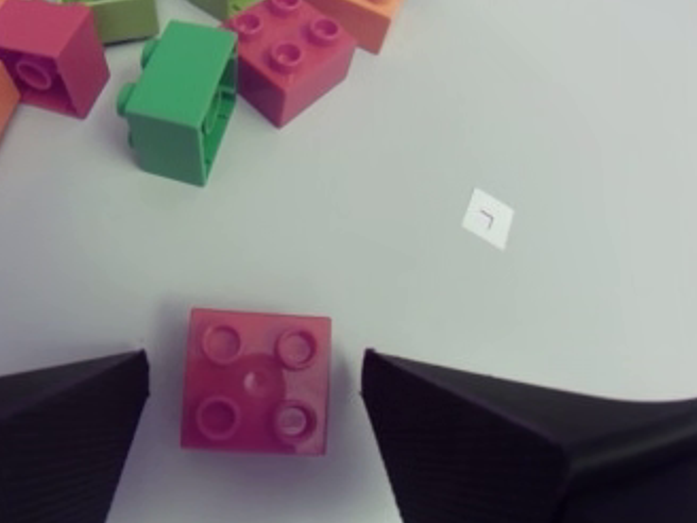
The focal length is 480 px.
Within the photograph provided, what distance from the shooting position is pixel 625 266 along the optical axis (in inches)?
6.22

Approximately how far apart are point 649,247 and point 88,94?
206mm

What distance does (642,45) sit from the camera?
209 millimetres

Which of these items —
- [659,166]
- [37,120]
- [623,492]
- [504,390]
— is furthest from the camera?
[659,166]

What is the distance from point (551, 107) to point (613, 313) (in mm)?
80

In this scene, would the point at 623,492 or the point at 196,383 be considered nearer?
the point at 623,492

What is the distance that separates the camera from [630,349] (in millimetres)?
149

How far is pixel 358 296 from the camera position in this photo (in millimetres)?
131

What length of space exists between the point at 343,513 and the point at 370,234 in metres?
0.077

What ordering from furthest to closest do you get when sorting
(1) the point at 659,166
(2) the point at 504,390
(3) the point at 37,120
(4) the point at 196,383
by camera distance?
(1) the point at 659,166 > (3) the point at 37,120 > (4) the point at 196,383 > (2) the point at 504,390

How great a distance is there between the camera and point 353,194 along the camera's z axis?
14.0 cm

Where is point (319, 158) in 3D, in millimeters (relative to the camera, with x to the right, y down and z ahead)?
(-8, -30, 141)

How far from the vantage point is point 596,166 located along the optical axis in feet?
0.552

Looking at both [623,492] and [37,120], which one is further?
[37,120]

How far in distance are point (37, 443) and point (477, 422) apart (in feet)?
0.217

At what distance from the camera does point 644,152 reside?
0.590 feet

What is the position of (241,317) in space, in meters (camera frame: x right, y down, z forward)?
(-0.023, 0.012, 0.103)

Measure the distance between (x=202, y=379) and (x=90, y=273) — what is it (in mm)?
47

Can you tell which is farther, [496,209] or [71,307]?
[496,209]

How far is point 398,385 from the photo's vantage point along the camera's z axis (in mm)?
96

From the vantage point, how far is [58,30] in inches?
3.96

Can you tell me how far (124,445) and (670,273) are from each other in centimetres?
19.6

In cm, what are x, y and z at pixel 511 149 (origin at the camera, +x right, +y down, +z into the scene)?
(5.8, -3.8, 15.9)
